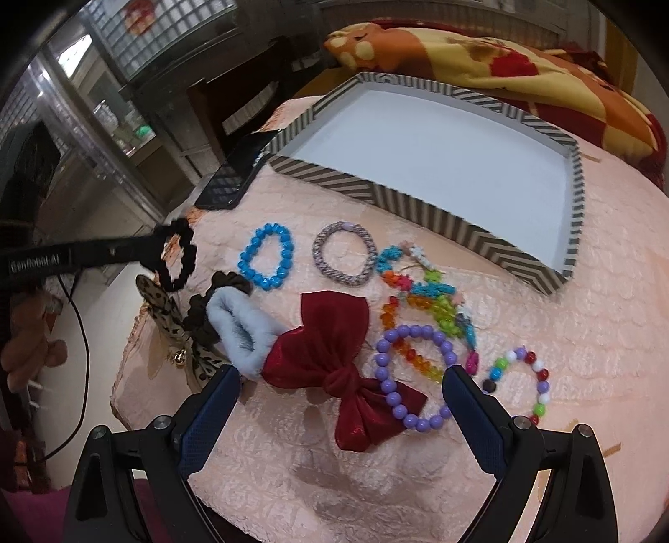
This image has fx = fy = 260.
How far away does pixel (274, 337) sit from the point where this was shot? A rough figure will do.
approximately 0.15 metres
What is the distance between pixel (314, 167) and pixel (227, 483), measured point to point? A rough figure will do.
approximately 0.29 metres
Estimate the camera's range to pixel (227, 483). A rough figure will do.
approximately 0.15 metres
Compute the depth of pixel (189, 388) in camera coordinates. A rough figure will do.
approximately 0.19 metres
